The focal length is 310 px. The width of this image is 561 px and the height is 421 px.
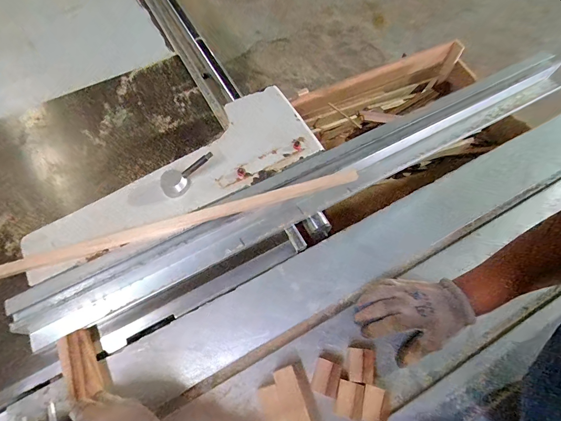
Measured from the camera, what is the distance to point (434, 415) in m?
0.458

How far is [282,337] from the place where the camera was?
0.516 metres

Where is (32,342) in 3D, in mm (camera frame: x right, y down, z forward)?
(-393, 210, 483)

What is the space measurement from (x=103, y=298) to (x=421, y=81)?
5.121ft

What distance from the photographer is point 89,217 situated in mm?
547

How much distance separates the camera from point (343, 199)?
0.609 metres

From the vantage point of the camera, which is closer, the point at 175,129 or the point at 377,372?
the point at 377,372

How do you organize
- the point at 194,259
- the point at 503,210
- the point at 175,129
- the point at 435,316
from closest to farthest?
the point at 435,316, the point at 194,259, the point at 503,210, the point at 175,129

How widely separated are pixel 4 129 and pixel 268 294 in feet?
2.317

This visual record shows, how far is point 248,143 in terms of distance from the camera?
60.0cm

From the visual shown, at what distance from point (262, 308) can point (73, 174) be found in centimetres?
48.0

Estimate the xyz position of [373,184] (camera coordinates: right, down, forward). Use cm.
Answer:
(18.7, -5.3, 62.7)

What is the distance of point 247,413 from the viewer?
0.449 meters

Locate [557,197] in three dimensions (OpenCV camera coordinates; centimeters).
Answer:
(53.3, -2.5, 60.3)

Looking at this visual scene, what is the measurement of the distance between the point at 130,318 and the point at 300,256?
31.1 centimetres

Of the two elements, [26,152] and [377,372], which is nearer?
[377,372]

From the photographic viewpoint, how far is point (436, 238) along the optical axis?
23.05 inches

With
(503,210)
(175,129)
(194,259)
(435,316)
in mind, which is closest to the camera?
(435,316)

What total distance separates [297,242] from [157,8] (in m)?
0.778

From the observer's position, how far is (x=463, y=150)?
672mm

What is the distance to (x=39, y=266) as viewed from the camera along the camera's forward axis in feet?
1.627

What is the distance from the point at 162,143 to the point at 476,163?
2.164ft

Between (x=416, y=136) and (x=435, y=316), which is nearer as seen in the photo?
(x=435, y=316)
